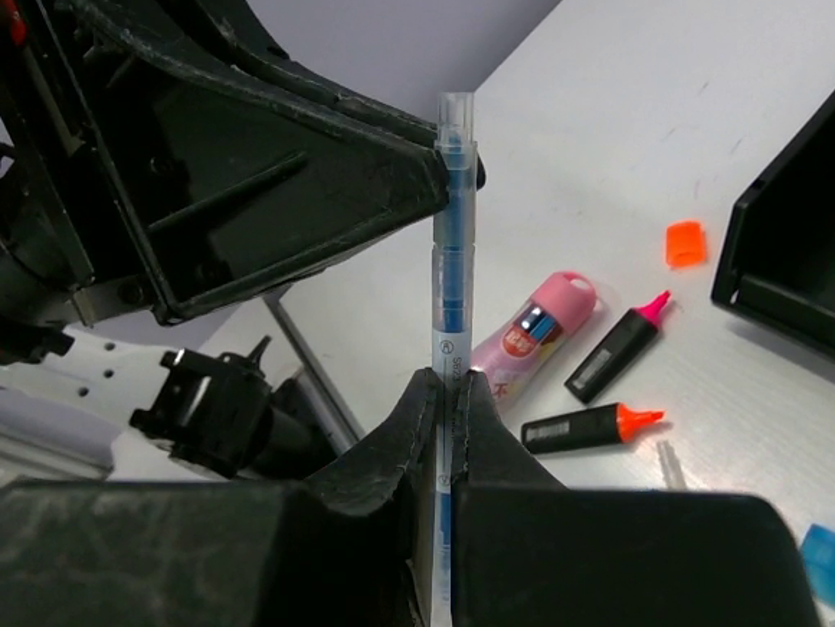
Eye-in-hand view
Input: Let's figure out how wide the orange cap at (685, 245) is.
Output: 2.7 centimeters
Input: Between the blue pen at (452, 250) and the orange cap at (685, 245), which is at greater depth?
Output: The orange cap
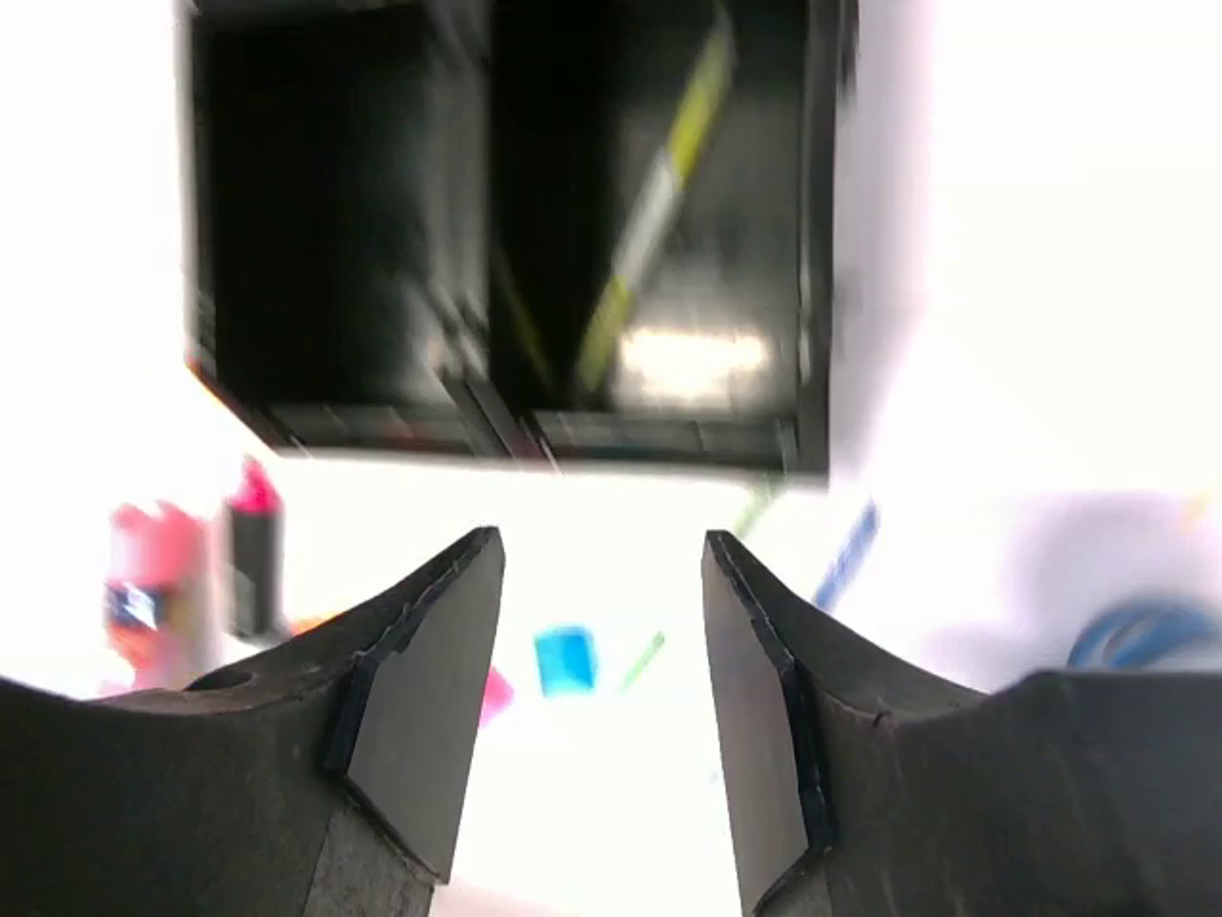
Input: Let's figure out how wide the blue square at (566, 648) is.
Output: 2.4 centimeters
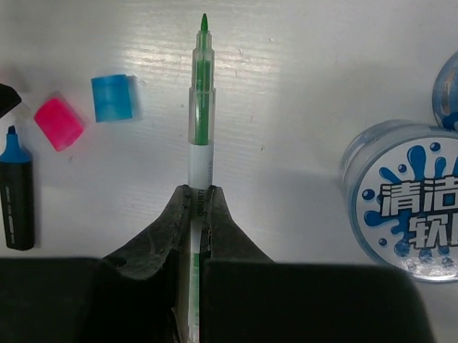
Input: Let's figure out how wide the blue-capped highlighter at (14, 164) is.
Output: 2.4 centimeters
